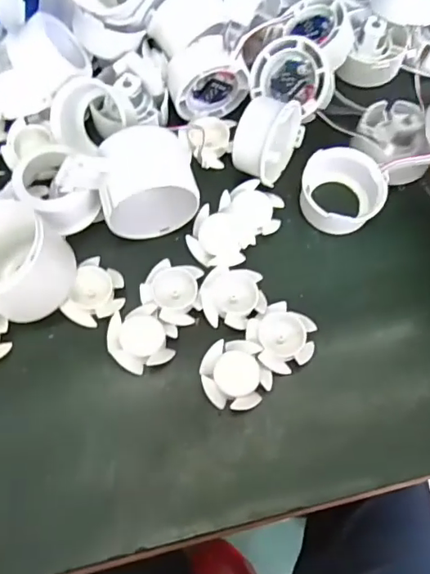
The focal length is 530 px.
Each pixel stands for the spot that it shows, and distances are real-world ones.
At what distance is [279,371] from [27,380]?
6.01 inches

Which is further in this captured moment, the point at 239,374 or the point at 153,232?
the point at 153,232

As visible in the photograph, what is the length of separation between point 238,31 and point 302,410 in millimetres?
257

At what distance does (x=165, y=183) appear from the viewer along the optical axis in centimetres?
32.4

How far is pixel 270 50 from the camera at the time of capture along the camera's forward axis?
36.9 centimetres

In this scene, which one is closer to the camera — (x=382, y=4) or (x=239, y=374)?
(x=239, y=374)

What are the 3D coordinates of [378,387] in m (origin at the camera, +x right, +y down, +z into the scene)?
(0.098, 0.061, 0.322)

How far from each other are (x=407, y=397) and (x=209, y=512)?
13.6 cm

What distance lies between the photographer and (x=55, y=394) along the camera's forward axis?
1.043 ft

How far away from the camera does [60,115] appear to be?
0.351 meters

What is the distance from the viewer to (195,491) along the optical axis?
0.297 metres

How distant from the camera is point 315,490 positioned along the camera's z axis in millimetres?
296

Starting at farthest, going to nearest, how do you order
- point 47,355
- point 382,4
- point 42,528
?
point 382,4
point 47,355
point 42,528

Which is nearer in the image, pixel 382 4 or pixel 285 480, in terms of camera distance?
pixel 285 480

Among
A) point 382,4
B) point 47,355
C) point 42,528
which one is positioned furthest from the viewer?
point 382,4

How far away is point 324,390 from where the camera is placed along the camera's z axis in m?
0.319

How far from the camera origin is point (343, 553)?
503mm

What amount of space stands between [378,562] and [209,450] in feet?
0.930

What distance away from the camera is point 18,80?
1.130 ft

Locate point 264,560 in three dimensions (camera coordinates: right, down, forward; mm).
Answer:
(90, 500, 957)

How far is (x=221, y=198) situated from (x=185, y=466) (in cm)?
17.2

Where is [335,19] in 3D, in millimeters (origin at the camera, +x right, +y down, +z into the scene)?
(84, -188, 383)

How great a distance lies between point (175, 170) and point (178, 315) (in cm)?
8.9
